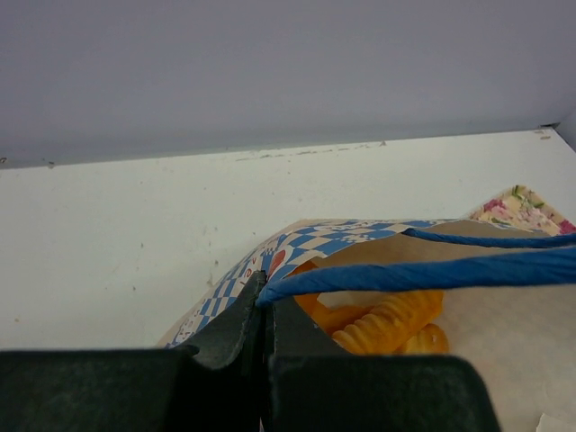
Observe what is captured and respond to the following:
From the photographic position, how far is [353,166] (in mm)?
621

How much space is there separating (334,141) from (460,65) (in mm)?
252

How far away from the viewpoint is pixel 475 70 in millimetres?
622

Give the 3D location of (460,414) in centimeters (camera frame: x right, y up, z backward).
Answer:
(1.5, -1.7, -3.0)

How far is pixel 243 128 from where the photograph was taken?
602 millimetres

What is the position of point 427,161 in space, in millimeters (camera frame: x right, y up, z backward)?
(252, 108, -662)

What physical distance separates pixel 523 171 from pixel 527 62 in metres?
0.202

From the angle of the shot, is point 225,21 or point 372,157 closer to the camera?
point 225,21

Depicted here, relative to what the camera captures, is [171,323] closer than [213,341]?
No

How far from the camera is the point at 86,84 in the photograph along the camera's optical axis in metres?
0.469

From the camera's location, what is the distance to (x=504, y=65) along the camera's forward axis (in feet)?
2.065

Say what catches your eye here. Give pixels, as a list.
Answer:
- loaf [391,324]

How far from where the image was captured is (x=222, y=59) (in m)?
0.489

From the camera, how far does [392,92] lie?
0.618m

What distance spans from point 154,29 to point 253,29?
12.5cm

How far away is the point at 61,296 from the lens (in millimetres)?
418

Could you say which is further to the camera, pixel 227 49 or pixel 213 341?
pixel 227 49

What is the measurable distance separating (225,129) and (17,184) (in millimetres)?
314
